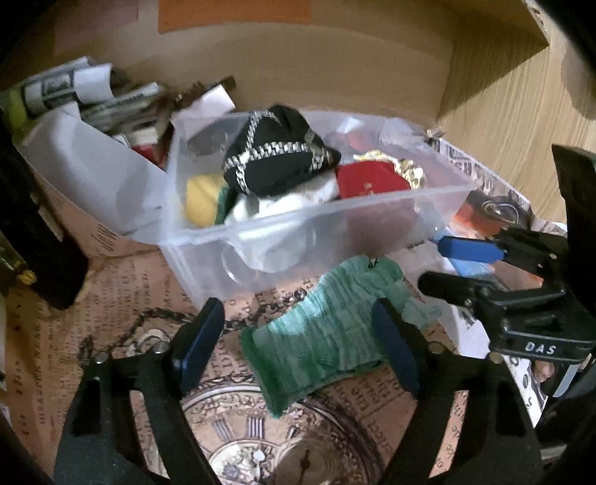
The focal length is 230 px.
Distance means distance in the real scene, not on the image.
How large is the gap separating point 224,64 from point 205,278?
28.6cm

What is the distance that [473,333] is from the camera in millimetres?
135

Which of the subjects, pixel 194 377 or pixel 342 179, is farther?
pixel 342 179

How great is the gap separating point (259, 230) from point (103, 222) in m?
0.16

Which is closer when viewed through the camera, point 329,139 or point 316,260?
point 316,260

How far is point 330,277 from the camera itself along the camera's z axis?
0.466ft

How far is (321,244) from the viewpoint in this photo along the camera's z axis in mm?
138

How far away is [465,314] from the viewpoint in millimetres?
148

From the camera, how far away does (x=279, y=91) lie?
285 mm

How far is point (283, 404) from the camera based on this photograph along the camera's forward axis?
9.2cm

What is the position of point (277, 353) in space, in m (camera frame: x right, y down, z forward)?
(-0.011, 0.060, 0.112)

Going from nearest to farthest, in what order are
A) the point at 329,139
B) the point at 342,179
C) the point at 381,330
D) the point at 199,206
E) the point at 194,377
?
the point at 194,377, the point at 381,330, the point at 199,206, the point at 342,179, the point at 329,139

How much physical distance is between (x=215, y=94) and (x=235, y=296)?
0.21m

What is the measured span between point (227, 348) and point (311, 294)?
0.07m

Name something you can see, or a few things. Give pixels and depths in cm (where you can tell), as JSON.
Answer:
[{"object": "clear plastic bin", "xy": [372, 212]}, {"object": "crumpled green cloth", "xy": [328, 328], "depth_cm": 12.1}, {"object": "red cloth", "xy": [368, 180], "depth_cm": 18.0}, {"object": "dark chain", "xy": [164, 317]}, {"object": "white tub", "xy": [211, 261], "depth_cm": 10.6}]

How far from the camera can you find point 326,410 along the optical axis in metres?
0.10

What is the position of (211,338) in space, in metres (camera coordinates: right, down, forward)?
(-0.038, 0.042, 0.088)

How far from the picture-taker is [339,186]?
0.545 feet
